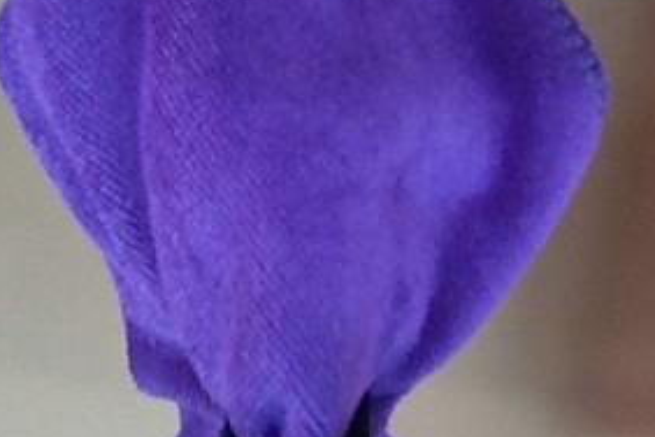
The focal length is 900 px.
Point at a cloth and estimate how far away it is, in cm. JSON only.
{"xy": [305, 84], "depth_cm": 16.1}
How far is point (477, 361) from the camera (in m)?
0.36
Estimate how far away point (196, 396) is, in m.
0.17
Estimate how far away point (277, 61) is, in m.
0.16
